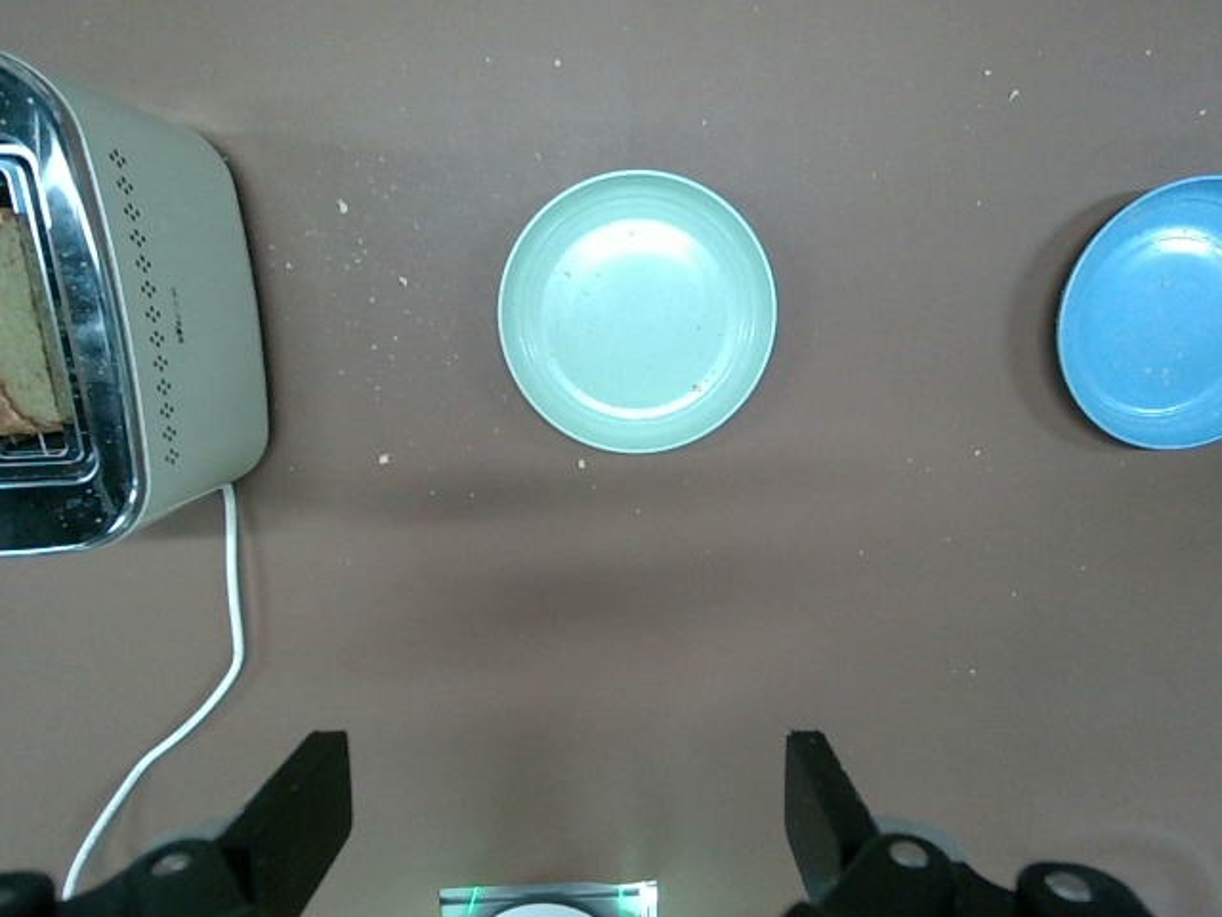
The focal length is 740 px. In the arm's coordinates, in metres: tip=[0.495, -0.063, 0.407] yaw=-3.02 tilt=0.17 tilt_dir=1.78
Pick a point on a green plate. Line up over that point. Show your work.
Green plate: pixel (638, 295)
Where the gripper would land: (594, 412)
Offset right in the image ≈ 0.035 m
Offset up in the image ≈ 0.085 m
Image right, in the arm's axes = (cos(yaw), sin(yaw)) = (cos(-3.02), sin(-3.02)) = (-0.993, -0.121)
Image up, in the arm's axes = (-sin(yaw), cos(yaw)) = (0.121, -0.993)
Move = offset right * image right + offset up * image up = 0.035 * (-0.993, -0.121) + 0.085 * (0.121, -0.993) = (-0.024, -0.089) m
Target = tip + move = (0.495, -0.063) + (-0.024, -0.089) = (0.471, -0.152) m
Distance to move = sqrt((-0.024)^2 + (-0.089)^2) = 0.092 m
Lined up before moving (within 0.02 m)? 0.092 >= 0.02, so no
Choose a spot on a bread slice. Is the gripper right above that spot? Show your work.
Bread slice: pixel (31, 409)
Where the gripper would land: (594, 412)
Offset right in the image ≈ -0.273 m
Offset up in the image ≈ 0.043 m
Image right, in the arm's axes = (cos(yaw), sin(yaw)) = (cos(-3.02), sin(-3.02)) = (-0.993, -0.121)
Image up, in the arm's axes = (-sin(yaw), cos(yaw)) = (0.121, -0.993)
Move = offset right * image right + offset up * image up = -0.273 * (-0.993, -0.121) + 0.043 * (0.121, -0.993) = (0.276, -0.010) m
Target = tip + move = (0.495, -0.063) + (0.276, -0.010) = (0.771, -0.073) m
Distance to move = sqrt(0.276^2 + (-0.010)^2) = 0.276 m
Lined up (within 0.02 m)? 0.276 >= 0.02, so no
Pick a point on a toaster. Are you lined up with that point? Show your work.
Toaster: pixel (121, 195)
Where the gripper would land: (594, 412)
Offset right in the image ≈ -0.238 m
Offset up in the image ≈ 0.146 m
Image right, in the arm's axes = (cos(yaw), sin(yaw)) = (cos(-3.02), sin(-3.02)) = (-0.993, -0.121)
Image up, in the arm's axes = (-sin(yaw), cos(yaw)) = (0.121, -0.993)
Move = offset right * image right + offset up * image up = -0.238 * (-0.993, -0.121) + 0.146 * (0.121, -0.993) = (0.254, -0.116) m
Target = tip + move = (0.495, -0.063) + (0.254, -0.116) = (0.749, -0.179) m
Distance to move = sqrt(0.254^2 + (-0.116)^2) = 0.279 m
Lined up (within 0.02 m)? 0.279 >= 0.02, so no
